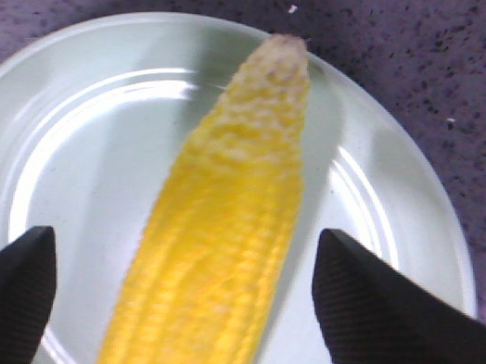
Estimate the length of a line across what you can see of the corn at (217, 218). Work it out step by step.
Real span: about 3.8 cm
Endpoints: (159, 198), (290, 243)
Span in the image = sqrt((290 - 159)^2 + (243 - 198)^2) = 139 px
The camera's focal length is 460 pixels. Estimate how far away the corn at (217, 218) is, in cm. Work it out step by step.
Depth = focal length * real span / span in the image = 460 * 3.8 / 139 = 12.6 cm
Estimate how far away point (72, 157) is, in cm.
18.3
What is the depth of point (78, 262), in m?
0.193
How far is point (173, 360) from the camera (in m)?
0.128
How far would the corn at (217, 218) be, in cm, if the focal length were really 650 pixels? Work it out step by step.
Depth = focal length * real span / span in the image = 650 * 3.8 / 139 = 17.8 cm
